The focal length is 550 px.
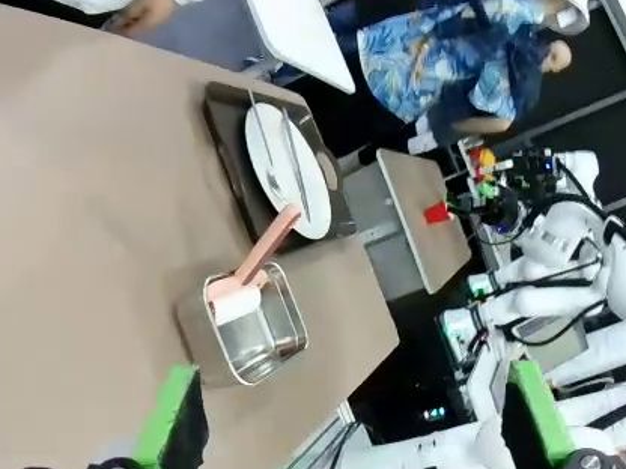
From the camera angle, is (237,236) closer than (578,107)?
Yes

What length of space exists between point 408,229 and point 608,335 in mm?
2802

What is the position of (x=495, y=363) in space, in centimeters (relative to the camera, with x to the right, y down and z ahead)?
(81.7, 58.3, 232.2)

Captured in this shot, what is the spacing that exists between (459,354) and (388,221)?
580 mm

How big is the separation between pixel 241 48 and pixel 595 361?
3.477 meters

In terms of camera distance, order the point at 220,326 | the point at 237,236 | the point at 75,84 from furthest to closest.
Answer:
the point at 237,236 > the point at 220,326 > the point at 75,84

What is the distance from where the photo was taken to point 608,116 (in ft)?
12.203

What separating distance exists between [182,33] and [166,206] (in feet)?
6.584

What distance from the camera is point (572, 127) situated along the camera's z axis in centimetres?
385.4

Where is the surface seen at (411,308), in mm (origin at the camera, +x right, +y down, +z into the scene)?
(370, 282, 2027)

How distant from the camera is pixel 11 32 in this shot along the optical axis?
495 mm

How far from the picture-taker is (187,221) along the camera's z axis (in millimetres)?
667

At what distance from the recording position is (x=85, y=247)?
0.505m

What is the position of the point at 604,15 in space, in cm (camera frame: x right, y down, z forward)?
(222.8, -169.3, 356.6)

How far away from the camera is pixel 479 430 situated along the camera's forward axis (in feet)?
2.974

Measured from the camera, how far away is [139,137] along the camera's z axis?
638 mm

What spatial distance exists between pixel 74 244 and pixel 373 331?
0.676 m

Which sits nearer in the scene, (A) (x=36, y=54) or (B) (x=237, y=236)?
(A) (x=36, y=54)

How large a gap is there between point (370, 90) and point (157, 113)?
136.9 cm

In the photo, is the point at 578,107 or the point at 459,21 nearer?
the point at 459,21

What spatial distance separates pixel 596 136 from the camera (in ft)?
12.444

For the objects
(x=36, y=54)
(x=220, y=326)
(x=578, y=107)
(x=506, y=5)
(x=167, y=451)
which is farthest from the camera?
(x=578, y=107)

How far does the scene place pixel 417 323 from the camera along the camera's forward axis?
198.4cm
